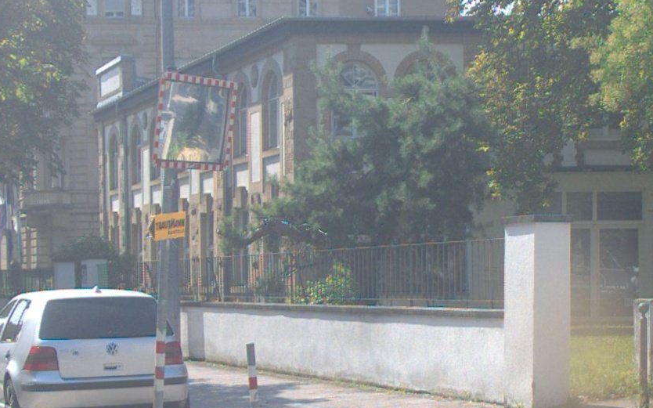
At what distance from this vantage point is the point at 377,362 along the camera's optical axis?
16.1 meters

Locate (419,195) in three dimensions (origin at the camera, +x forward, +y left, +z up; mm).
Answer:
(26718, -1961, 184)

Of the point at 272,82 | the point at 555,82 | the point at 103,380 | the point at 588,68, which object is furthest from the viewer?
the point at 272,82

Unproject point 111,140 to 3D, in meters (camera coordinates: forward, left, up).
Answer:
(51.76, 8.54, 2.38)

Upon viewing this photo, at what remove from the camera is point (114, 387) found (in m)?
12.1

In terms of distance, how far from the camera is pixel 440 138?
2622 centimetres

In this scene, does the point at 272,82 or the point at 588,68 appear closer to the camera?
the point at 588,68

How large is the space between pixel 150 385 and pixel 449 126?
1534cm

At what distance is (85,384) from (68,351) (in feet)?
1.13

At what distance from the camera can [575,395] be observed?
13071 millimetres

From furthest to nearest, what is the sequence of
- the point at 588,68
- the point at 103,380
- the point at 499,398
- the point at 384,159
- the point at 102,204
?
the point at 102,204 > the point at 384,159 > the point at 588,68 > the point at 499,398 > the point at 103,380

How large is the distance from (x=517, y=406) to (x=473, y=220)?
17.5 metres

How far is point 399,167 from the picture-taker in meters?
27.5

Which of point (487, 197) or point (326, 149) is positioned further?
point (487, 197)

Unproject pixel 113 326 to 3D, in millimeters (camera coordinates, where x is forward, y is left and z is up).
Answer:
(12227, 2017, -1112)

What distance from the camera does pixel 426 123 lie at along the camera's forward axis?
2701cm

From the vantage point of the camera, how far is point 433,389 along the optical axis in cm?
1470

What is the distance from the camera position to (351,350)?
1683 centimetres

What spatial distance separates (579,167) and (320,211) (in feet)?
31.9

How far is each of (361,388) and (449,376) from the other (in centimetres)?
190

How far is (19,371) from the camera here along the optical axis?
1217 centimetres

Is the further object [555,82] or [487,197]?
[487,197]

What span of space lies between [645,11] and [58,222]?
45.6m
